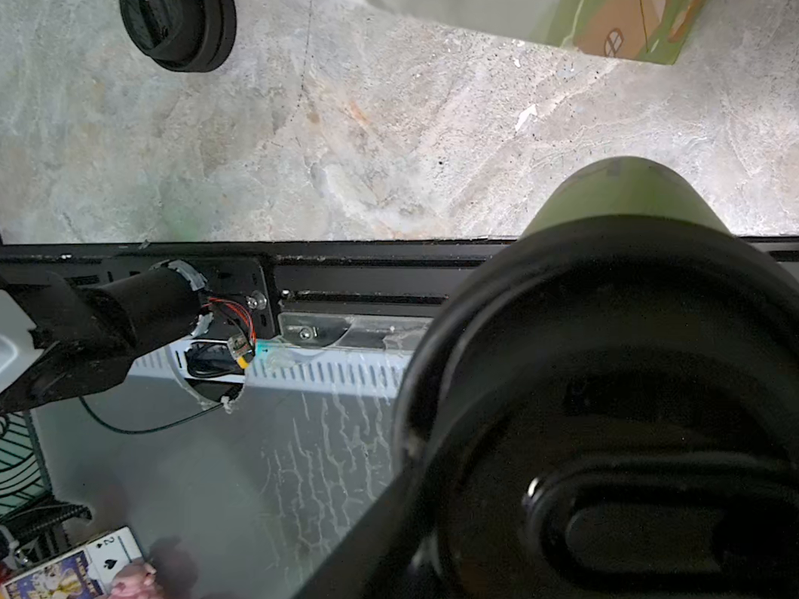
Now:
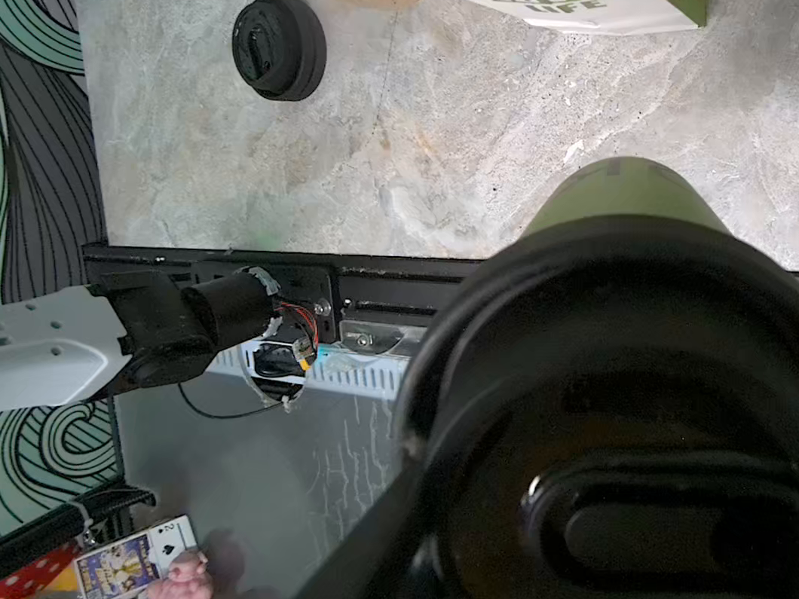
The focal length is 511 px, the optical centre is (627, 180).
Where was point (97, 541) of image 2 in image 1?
[31, 560]
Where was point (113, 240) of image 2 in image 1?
[7, 238]
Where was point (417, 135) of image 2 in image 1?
[350, 106]
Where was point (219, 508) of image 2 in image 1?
[163, 516]
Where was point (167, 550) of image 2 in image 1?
[109, 564]
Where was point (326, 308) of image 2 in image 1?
[260, 301]
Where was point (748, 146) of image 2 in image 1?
[716, 105]
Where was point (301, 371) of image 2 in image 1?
[240, 370]
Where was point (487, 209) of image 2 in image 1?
[434, 185]
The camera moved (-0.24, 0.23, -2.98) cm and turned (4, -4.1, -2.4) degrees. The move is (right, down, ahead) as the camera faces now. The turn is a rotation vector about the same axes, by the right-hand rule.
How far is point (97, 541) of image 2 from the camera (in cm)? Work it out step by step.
Match in image 1: (31, 560)
Lens distortion: small, but non-square pixels can throw off triangulation
Depth by eye ≈ 61.9 cm
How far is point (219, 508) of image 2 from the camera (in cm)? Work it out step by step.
Match in image 1: (163, 516)
Lens distortion: small, but non-square pixels can throw off triangulation
Depth by eye ≈ 58.5 cm
